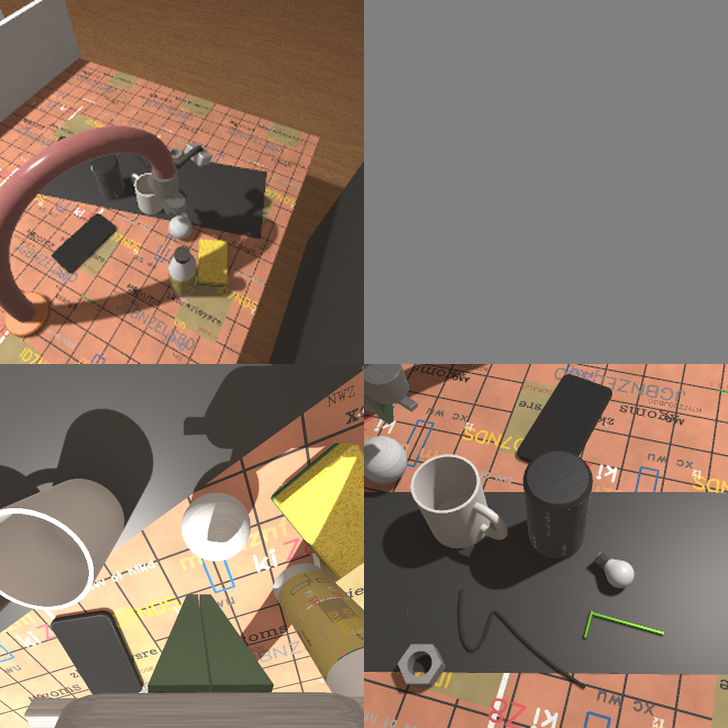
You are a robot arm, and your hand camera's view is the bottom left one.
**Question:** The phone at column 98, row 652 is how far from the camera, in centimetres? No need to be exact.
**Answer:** The camera is 29 centimeters from the phone at column 98, row 652.

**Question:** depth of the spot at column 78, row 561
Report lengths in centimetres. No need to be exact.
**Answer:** 20 centimeters, roughly.

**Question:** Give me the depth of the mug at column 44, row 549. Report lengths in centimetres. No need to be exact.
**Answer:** Close to 19 centimeters.

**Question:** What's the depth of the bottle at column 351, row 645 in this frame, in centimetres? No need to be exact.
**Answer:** That's 15 centimeters.

